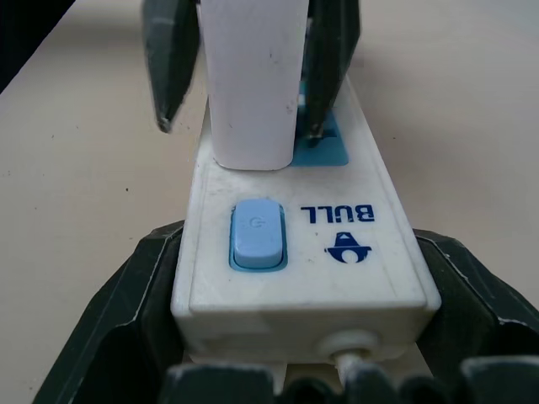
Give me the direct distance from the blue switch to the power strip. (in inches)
0.5 inches
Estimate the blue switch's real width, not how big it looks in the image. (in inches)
0.5 inches
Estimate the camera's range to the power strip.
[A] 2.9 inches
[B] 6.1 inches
[A] 2.9 inches
